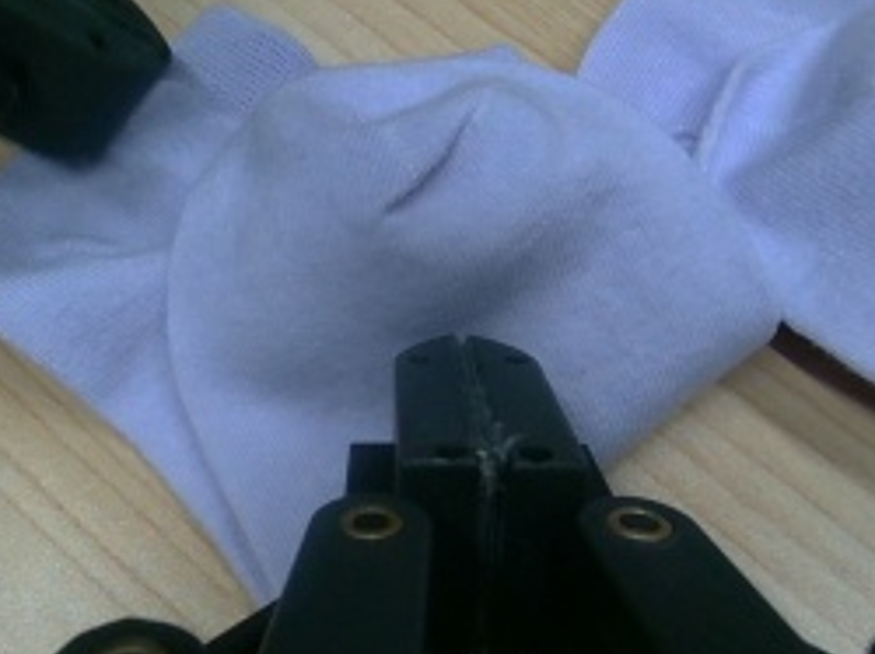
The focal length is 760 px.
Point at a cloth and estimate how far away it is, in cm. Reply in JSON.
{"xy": [330, 215], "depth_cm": 10.0}
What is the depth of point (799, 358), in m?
0.12
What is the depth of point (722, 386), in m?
0.12
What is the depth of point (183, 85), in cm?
13.1
